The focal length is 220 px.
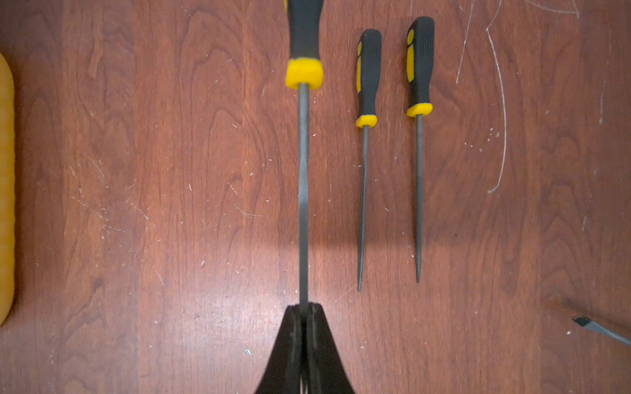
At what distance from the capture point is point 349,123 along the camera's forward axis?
16.9cm

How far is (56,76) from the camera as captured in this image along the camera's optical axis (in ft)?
0.56

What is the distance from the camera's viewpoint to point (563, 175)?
0.555 feet

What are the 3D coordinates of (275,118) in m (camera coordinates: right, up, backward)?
(-0.023, 0.054, -0.170)

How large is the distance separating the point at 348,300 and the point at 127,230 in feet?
0.58

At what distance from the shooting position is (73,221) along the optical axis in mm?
171

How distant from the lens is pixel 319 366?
0.06m

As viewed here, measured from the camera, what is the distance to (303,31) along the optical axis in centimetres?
7.3

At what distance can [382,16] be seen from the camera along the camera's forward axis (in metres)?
0.17

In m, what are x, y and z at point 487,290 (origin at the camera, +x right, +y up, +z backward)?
(0.139, -0.069, -0.169)

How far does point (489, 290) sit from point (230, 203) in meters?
0.21

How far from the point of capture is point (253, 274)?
0.556 ft

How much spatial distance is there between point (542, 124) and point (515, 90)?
3.2cm

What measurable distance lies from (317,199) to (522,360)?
0.19 metres
